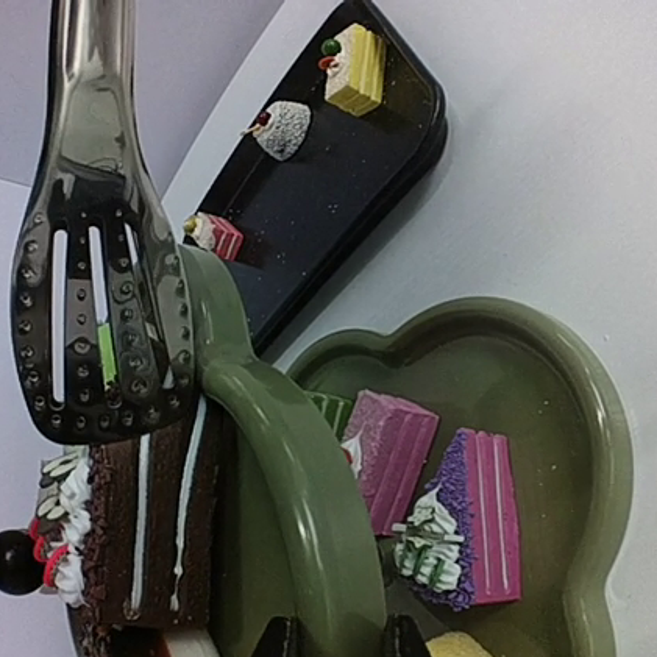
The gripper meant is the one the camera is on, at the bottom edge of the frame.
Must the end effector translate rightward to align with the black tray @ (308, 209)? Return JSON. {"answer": false}
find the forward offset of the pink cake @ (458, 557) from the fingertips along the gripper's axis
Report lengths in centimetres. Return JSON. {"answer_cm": 8.4}
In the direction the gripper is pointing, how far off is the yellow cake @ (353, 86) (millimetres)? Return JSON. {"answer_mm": 327}
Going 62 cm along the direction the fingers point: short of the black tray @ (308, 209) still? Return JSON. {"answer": false}
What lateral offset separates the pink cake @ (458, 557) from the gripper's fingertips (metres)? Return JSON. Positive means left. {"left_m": -0.045}
